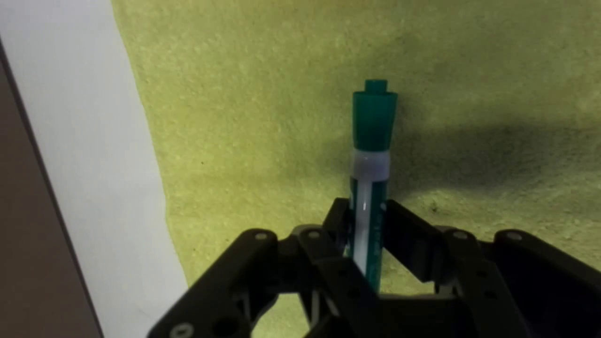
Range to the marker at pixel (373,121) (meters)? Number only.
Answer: 0.144
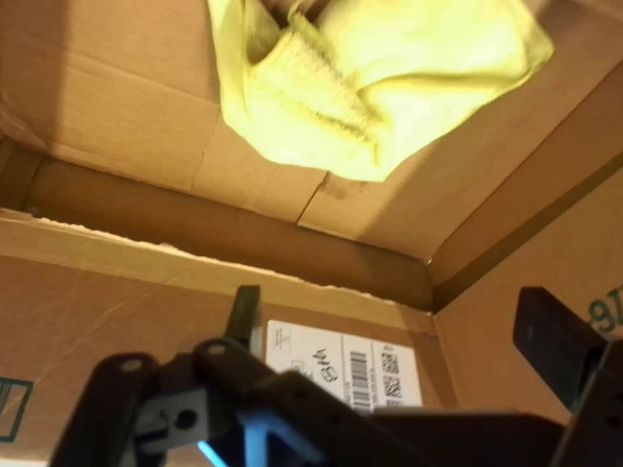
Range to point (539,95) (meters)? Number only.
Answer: 0.401
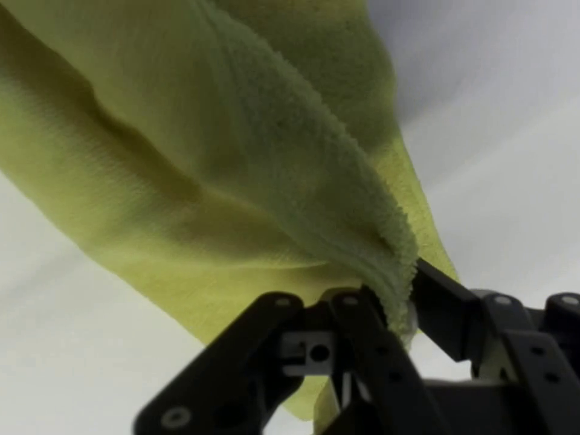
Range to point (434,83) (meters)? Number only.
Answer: 0.194
